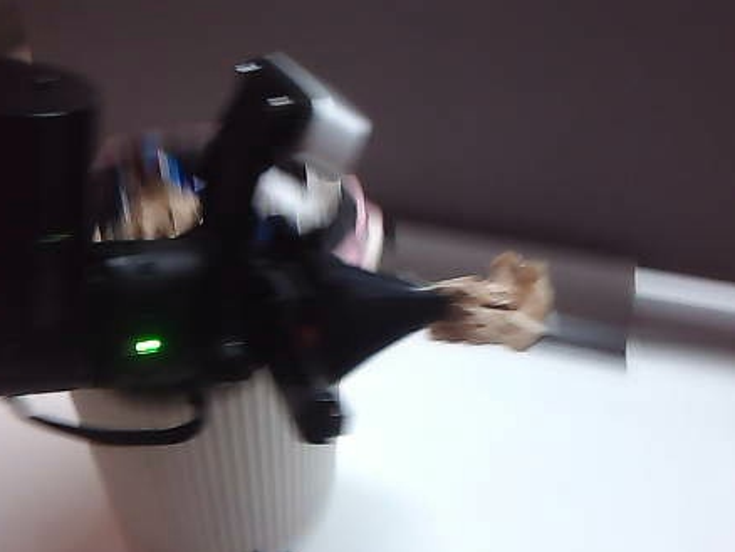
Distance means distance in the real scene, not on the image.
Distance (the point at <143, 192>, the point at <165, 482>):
21 cm.
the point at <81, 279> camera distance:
26 cm.
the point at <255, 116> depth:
28 cm.
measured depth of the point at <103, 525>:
63 cm.
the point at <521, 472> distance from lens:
68 cm.
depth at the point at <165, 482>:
53 cm.
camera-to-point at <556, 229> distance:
88 cm.
